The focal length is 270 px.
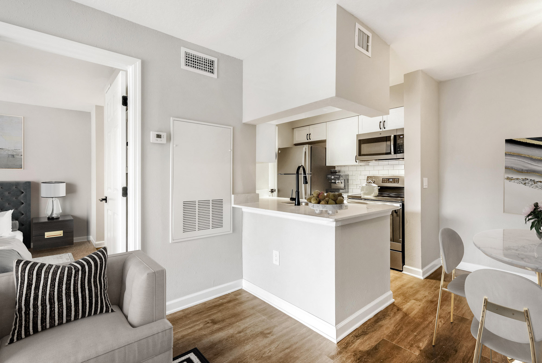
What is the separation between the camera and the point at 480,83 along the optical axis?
3.25 m

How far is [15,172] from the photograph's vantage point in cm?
430

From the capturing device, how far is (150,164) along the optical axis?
226cm

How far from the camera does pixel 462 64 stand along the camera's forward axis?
3.02 m

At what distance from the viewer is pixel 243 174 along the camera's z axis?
9.54ft

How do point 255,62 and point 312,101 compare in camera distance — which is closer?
point 312,101

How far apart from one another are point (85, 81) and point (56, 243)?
2752mm

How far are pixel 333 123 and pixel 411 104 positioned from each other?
1348mm

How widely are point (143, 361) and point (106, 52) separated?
6.79 feet

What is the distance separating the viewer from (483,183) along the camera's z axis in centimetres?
324

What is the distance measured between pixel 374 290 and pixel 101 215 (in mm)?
4426

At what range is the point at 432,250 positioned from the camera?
3.44 meters

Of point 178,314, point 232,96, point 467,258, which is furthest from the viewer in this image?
point 467,258

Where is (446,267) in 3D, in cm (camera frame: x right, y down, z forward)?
(120, 59, 183)

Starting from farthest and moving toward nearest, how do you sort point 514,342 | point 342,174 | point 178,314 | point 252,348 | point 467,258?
point 342,174, point 467,258, point 178,314, point 252,348, point 514,342

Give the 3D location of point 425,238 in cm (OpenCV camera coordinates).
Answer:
(190, 70, 328)

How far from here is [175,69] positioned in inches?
94.0

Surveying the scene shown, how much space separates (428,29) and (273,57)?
4.39 feet

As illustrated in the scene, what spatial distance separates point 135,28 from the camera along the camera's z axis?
216 cm

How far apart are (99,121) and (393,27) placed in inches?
177

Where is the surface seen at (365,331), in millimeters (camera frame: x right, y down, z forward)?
(723, 1152, 2045)

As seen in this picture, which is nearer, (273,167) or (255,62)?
(255,62)

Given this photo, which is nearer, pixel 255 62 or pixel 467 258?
pixel 255 62
